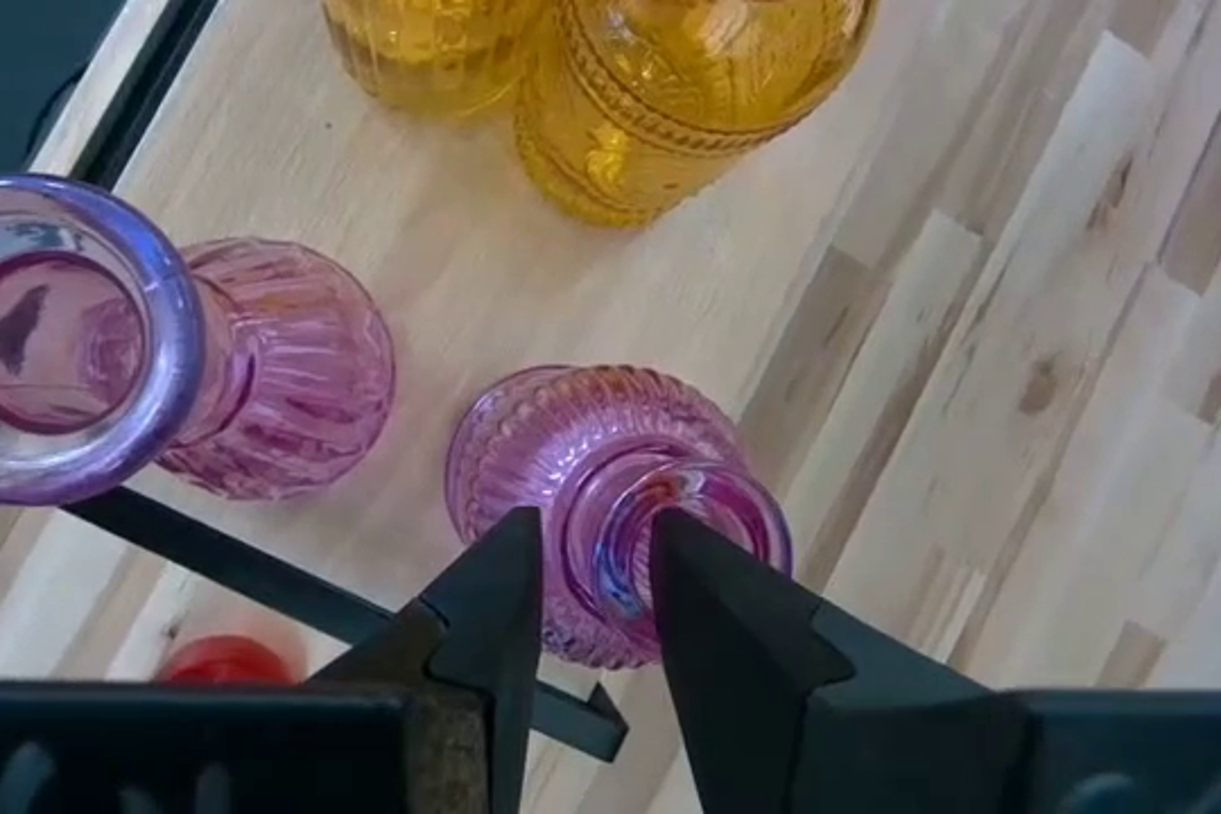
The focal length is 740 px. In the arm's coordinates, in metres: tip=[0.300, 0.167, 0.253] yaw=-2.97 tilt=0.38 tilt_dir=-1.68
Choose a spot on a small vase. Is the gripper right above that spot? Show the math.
Small vase: at (68, 351)
Spot straight below the gripper: (504, 460)
Gap right in the image ≈ -0.066 m
Gap up in the image ≈ 0.026 m
Image right, in the arm's axes = (cos(yaw), sin(yaw)) = (cos(-2.97), sin(-2.97)) = (-0.985, -0.171)
Image up, in the arm's axes = (-sin(yaw), cos(yaw)) = (0.171, -0.985)
Move = gap right * image right + gap up * image up = -0.066 * (-0.985, -0.171) + 0.026 * (0.171, -0.985) = (0.069, -0.014) m
Target = tip + move = (0.300, 0.167) + (0.069, -0.014) = (0.369, 0.153) m
Length of the move = sqrt(0.069^2 + (-0.014)^2) = 0.070 m
Lined up (within 0.02 m)? 0.070 >= 0.02, so no
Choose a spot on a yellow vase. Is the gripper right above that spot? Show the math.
Yellow vase: at (672, 80)
Spot straight below the gripper: (504, 460)
Gap right in the image ≈ 0.019 m
Gap up in the image ≈ 0.083 m
Image right, in the arm's axes = (cos(yaw), sin(yaw)) = (cos(-2.97), sin(-2.97)) = (-0.985, -0.171)
Image up, in the arm's axes = (-sin(yaw), cos(yaw)) = (0.171, -0.985)
Move = gap right * image right + gap up * image up = 0.019 * (-0.985, -0.171) + 0.083 * (0.171, -0.985) = (-0.005, -0.085) m
Target = tip + move = (0.300, 0.167) + (-0.005, -0.085) = (0.295, 0.082) m
Length of the move = sqrt((-0.005)^2 + (-0.085)^2) = 0.085 m
Lined up (within 0.02 m)? 0.085 >= 0.02, so no
